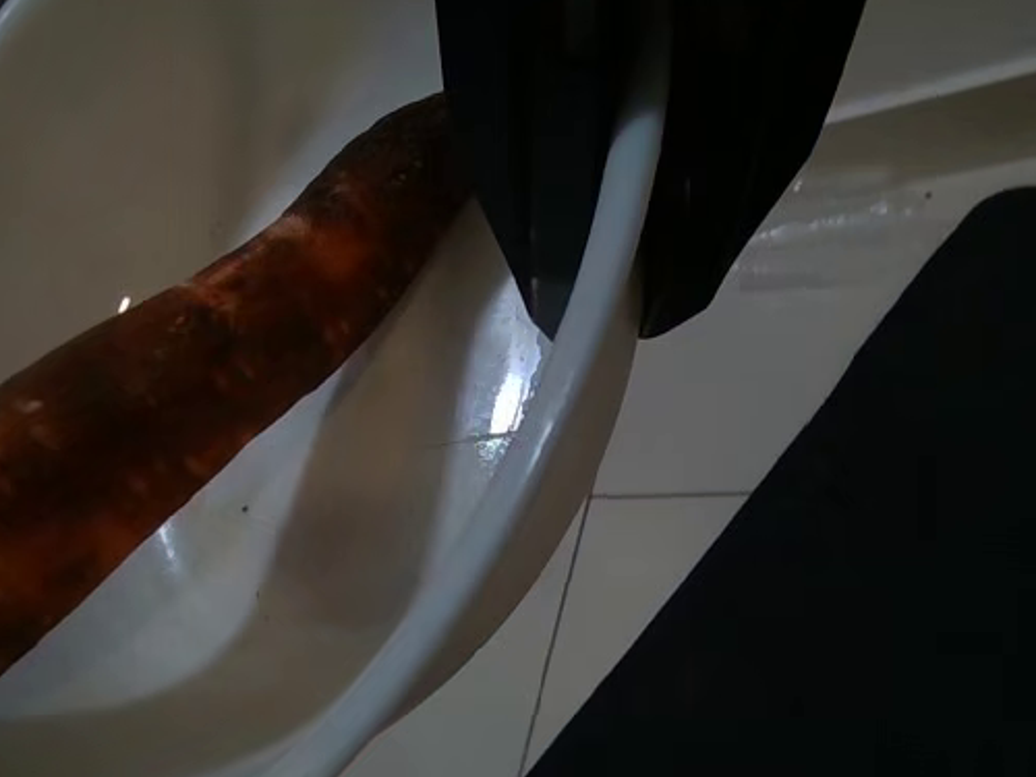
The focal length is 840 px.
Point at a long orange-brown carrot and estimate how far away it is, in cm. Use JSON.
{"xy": [9, 510], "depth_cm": 9.5}
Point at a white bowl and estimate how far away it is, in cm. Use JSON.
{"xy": [179, 69], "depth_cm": 15.4}
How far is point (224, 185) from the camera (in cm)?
15.9
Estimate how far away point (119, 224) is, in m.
0.159
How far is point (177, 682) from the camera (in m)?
0.125
